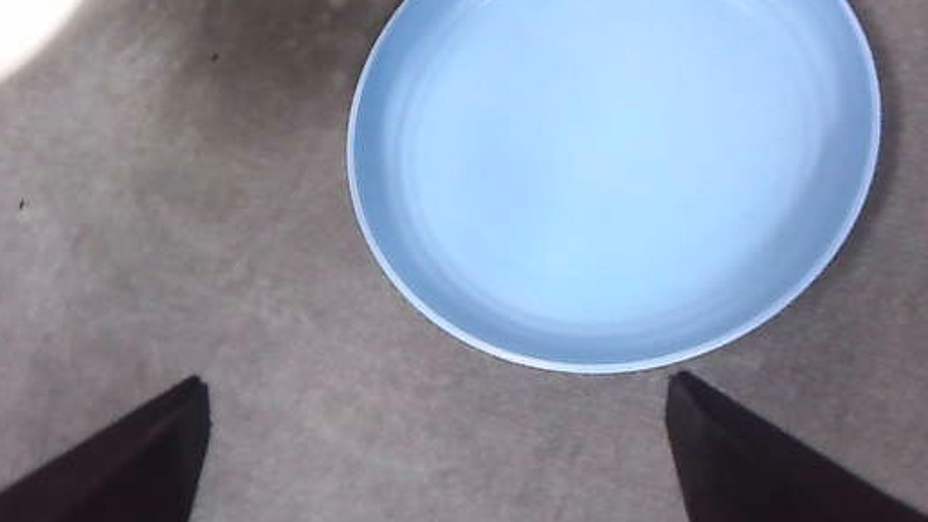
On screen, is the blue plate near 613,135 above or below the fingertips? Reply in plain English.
The blue plate near 613,135 appears above the fingertips in the photo.
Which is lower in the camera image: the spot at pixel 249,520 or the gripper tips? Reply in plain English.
The spot at pixel 249,520 is lower in the camera image.
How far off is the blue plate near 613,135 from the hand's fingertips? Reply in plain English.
Distance from the claw tips to the blue plate near 613,135 is estimated at 22.2cm.
